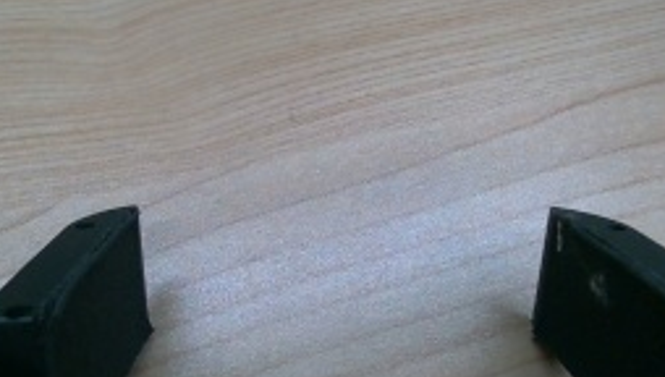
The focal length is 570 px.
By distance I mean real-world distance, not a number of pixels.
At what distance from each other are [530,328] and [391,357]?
2.7cm

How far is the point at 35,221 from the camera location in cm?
11.1

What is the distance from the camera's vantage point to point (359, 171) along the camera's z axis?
12.3 centimetres

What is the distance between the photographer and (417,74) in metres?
0.14

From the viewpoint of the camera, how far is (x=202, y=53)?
13.8 cm

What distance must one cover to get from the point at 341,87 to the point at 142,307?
0.231ft

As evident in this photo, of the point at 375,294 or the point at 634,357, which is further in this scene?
the point at 375,294

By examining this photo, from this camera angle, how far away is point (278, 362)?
0.332 feet

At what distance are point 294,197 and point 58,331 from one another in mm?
63

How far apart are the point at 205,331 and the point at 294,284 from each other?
0.02 m

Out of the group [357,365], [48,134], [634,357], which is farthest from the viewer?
[48,134]

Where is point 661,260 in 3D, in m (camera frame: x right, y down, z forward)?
(0.042, 0.009, 0.076)

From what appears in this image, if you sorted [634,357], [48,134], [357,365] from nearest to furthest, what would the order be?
[634,357]
[357,365]
[48,134]

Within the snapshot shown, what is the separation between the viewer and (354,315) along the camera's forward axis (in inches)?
4.21

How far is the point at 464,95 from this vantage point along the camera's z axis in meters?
0.14

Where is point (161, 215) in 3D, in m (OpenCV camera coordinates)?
(-0.035, 0.006, 0.114)

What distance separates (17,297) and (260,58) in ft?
0.29

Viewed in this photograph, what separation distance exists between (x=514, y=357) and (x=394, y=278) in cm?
2.6

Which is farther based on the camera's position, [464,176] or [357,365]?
[464,176]

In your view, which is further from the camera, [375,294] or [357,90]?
[357,90]

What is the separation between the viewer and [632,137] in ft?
0.44

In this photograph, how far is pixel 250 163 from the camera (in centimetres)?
12.2

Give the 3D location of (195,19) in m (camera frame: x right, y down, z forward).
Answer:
(-0.035, -0.043, 0.144)
